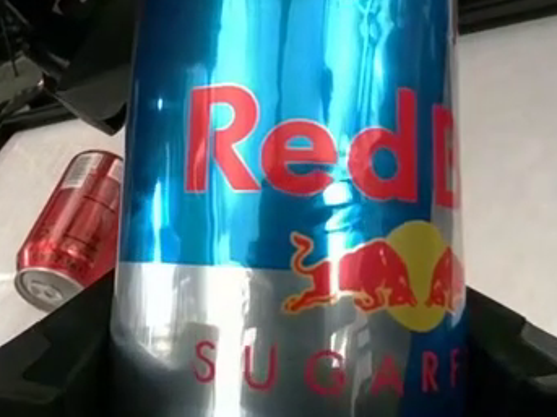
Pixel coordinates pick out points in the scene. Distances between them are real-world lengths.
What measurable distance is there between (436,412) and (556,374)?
0.014 meters

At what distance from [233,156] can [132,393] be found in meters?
0.033

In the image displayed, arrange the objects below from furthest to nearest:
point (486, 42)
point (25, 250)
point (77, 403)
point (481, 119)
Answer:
point (486, 42), point (481, 119), point (25, 250), point (77, 403)

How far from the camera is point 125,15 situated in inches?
5.35

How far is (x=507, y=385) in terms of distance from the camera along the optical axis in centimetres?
6.8

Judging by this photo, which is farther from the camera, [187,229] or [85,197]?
[85,197]

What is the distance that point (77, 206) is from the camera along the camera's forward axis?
364mm

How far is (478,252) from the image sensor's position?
1.039 feet

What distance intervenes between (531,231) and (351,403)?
0.286 meters

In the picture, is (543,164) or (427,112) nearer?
(427,112)

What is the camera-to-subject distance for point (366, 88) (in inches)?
2.71

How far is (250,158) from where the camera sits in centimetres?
6.7

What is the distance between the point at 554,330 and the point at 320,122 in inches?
9.83

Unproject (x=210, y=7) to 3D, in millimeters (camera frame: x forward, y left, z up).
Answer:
(69, 9, 27)

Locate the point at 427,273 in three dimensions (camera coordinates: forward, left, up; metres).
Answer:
(0.070, -0.018, -0.008)

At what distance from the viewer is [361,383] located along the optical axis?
64 mm

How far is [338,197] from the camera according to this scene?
0.219ft

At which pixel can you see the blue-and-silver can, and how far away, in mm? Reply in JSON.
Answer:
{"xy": [294, 169], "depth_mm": 66}
